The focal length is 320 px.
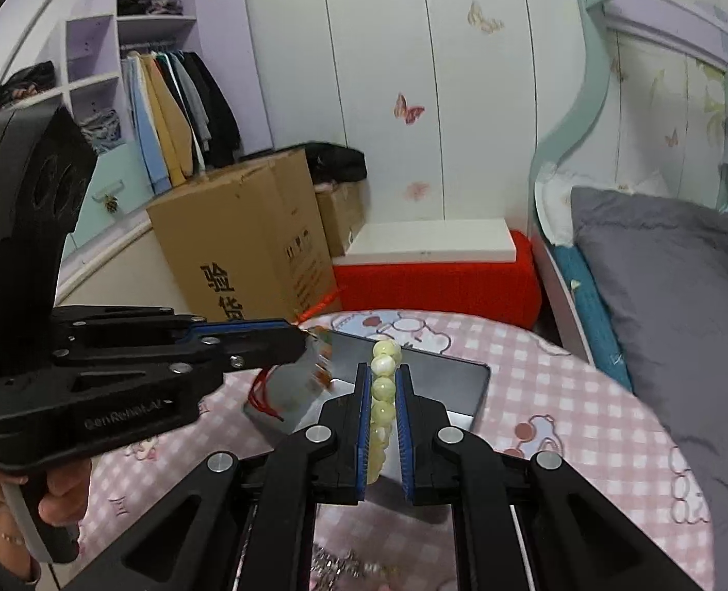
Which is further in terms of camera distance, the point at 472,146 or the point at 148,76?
the point at 472,146

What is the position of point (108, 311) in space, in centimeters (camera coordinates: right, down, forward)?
(-12.8, 0.8, 12.1)

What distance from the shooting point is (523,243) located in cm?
117.2

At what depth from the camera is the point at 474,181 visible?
1212 mm

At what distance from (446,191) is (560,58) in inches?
30.75

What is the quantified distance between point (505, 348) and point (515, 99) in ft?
3.765

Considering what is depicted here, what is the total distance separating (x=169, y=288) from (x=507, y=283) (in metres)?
1.174

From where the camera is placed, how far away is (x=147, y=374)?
0.076 meters

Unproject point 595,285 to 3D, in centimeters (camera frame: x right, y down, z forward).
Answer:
(63.8, -2.8, 71.5)

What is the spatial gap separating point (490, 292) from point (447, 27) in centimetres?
104.4

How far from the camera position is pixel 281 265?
828 mm

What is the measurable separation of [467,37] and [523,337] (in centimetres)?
119.2

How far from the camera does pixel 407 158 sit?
123.4 cm

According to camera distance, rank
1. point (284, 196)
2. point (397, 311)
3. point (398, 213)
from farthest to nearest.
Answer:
point (398, 213) > point (284, 196) > point (397, 311)

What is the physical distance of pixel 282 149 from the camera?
124.4 centimetres

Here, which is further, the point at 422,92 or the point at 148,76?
the point at 422,92

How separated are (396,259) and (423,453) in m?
1.108

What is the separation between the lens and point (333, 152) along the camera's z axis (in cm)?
104.4

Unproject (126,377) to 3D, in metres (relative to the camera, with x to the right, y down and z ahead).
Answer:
(-0.070, 0.024, 0.073)

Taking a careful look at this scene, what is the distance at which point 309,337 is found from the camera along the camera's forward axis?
152 mm

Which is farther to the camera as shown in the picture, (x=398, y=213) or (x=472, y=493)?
(x=398, y=213)

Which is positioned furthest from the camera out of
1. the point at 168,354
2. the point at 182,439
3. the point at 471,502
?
the point at 182,439

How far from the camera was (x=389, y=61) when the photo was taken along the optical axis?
100.1cm
